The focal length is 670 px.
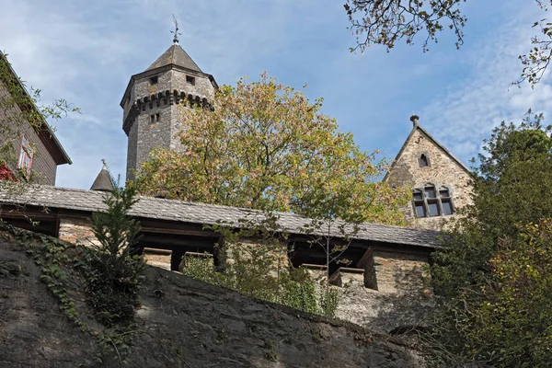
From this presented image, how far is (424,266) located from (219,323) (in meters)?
7.65

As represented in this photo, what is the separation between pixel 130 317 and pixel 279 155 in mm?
18119

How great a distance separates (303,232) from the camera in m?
11.3

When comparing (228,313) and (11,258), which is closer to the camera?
(11,258)

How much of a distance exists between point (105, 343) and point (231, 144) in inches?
725

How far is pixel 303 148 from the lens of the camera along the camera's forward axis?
23047 mm

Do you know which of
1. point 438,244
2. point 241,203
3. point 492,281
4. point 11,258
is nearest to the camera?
point 11,258

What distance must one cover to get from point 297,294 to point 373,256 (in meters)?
2.46

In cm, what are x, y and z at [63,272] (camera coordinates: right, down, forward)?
(-161, 67, 506)

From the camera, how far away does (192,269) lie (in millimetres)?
10422

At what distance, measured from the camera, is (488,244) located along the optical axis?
1247cm

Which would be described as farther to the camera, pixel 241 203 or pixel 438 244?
pixel 241 203

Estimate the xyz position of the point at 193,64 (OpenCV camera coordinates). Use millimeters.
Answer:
(-4835, -6996, 39156)

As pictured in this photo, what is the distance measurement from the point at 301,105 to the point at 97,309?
1904 cm

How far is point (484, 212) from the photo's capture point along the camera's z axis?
44.1ft

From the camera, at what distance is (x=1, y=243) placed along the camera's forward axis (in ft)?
16.4

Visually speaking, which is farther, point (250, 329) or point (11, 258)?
point (250, 329)

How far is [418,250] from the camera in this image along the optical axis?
12.9 metres

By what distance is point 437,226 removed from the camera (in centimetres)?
2561

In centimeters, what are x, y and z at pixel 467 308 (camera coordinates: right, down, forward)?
(287, 187, 999)

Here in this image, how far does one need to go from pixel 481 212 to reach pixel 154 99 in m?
25.9

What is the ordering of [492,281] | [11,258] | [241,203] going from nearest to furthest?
[11,258] → [492,281] → [241,203]

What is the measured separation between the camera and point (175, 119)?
114ft
